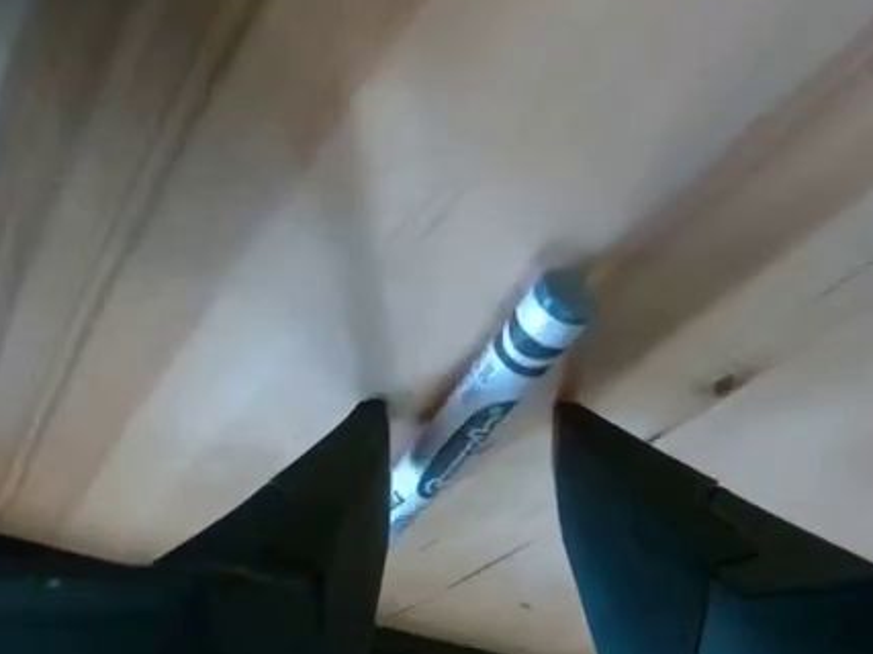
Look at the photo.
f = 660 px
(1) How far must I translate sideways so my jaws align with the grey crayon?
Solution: 0.001 m to the right
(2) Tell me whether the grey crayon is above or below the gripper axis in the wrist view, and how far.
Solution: 0.014 m up
